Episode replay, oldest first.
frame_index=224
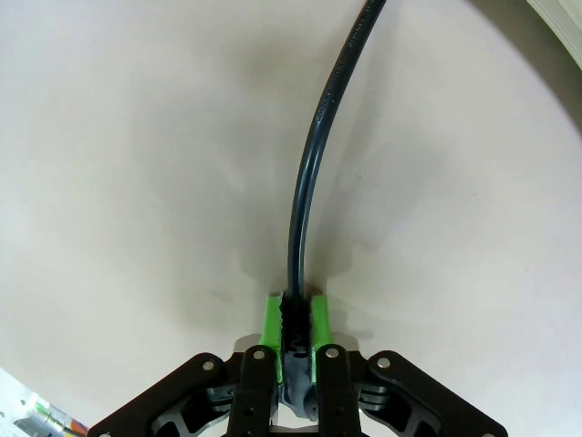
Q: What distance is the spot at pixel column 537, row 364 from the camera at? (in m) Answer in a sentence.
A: From the viewpoint of this photo, the spot at pixel column 537, row 364 is 0.180 metres away.
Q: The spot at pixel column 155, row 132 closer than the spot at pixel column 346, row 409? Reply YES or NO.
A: NO.
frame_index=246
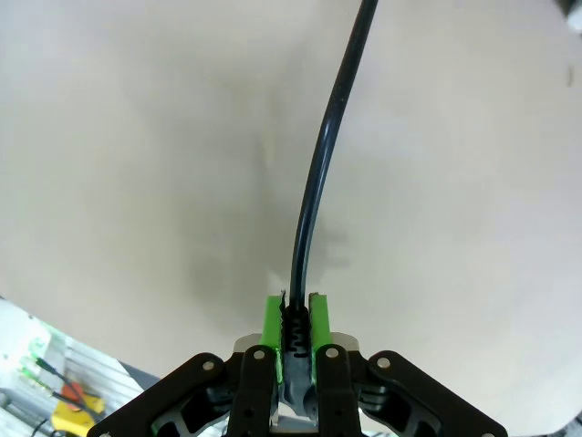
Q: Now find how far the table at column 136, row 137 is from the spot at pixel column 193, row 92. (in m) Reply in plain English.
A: Straight-line distance, the spot at pixel column 193, row 92 to the table at column 136, row 137: 0.039 metres.
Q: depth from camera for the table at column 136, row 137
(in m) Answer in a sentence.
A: The table at column 136, row 137 sits 0.160 metres from the camera.
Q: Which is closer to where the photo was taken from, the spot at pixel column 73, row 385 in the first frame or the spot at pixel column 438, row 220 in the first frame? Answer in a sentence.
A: Between the spot at pixel column 438, row 220 in the first frame and the spot at pixel column 73, row 385 in the first frame, the nearer to the camera turns out to be the spot at pixel column 438, row 220 in the first frame.
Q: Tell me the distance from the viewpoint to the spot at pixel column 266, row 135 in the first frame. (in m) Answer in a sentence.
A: From the lens, the spot at pixel column 266, row 135 in the first frame is about 0.127 metres away.
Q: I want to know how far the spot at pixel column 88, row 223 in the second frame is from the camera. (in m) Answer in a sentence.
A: The spot at pixel column 88, row 223 in the second frame sits 0.175 metres from the camera.
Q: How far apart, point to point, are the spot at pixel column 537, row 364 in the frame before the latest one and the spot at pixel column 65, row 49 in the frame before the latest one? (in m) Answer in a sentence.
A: Taking depth into account, the spot at pixel column 537, row 364 in the frame before the latest one and the spot at pixel column 65, row 49 in the frame before the latest one are 0.346 metres apart.
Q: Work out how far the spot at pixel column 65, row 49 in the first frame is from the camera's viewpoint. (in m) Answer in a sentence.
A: The spot at pixel column 65, row 49 in the first frame lies at roughly 0.111 metres from the camera.
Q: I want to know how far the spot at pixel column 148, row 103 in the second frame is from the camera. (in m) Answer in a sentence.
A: From where the picture was taken, the spot at pixel column 148, row 103 in the second frame is about 0.153 metres away.
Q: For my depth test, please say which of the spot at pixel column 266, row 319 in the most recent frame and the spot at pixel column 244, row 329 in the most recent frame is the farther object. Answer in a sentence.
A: When the spot at pixel column 266, row 319 in the most recent frame and the spot at pixel column 244, row 329 in the most recent frame are compared by camera distance, the farther is the spot at pixel column 244, row 329 in the most recent frame.
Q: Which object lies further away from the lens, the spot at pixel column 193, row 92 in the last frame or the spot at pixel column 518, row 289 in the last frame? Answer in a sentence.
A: Between the spot at pixel column 193, row 92 in the last frame and the spot at pixel column 518, row 289 in the last frame, the one lying at greater depth is the spot at pixel column 518, row 289 in the last frame.
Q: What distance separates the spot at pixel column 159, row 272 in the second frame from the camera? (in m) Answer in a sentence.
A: The spot at pixel column 159, row 272 in the second frame sits 0.191 metres from the camera.
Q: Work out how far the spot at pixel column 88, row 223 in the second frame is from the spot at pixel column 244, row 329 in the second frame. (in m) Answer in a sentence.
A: The spot at pixel column 88, row 223 in the second frame and the spot at pixel column 244, row 329 in the second frame sit about 0.122 metres from each other.
